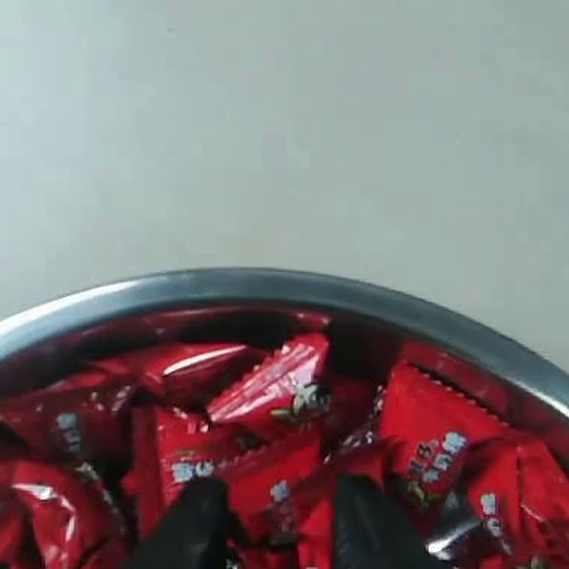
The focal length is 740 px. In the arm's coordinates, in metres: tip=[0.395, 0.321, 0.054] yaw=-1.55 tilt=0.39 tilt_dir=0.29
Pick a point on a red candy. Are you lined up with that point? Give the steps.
Red candy: pixel (70, 421)
Going straight down, the gripper lands at: (299, 481)
Error right in the image ≈ -0.052 m
Error up in the image ≈ 0.012 m
Image right, in the arm's axes = (cos(yaw), sin(yaw)) = (cos(-1.55), sin(-1.55)) = (0.021, -1.000)
Image up, in the arm's axes = (-sin(yaw), cos(yaw)) = (1.000, 0.021)
Move = error right × image right + error up × image up = -0.052 × (0.021, -1.000) + 0.012 × (1.000, 0.021) = (0.011, 0.052) m
Goal = tip + move = (0.395, 0.321) + (0.011, 0.052) = (0.406, 0.373) m
Distance to move = √(0.011² + 0.052²) = 0.053 m
Lined up (within 0.02 m)? 0.053 ≥ 0.02, so no
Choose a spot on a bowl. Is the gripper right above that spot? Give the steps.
Bowl: pixel (251, 305)
Going straight down, the gripper lands at: (299, 481)
Error right in the image ≈ -0.011 m
Error up in the image ≈ 0.038 m
Image right, in the arm's axes = (cos(yaw), sin(yaw)) = (cos(-1.55), sin(-1.55)) = (0.021, -1.000)
Image up, in the arm's axes = (-sin(yaw), cos(yaw)) = (1.000, 0.021)
Move = error right × image right + error up × image up = -0.011 × (0.021, -1.000) + 0.038 × (1.000, 0.021) = (0.038, 0.012) m
Goal = tip + move = (0.395, 0.321) + (0.038, 0.012) = (0.433, 0.333) m
Distance to move = √(0.038² + 0.012²) = 0.040 m
Lined up (within 0.02 m)? 0.040 ≥ 0.02, so no
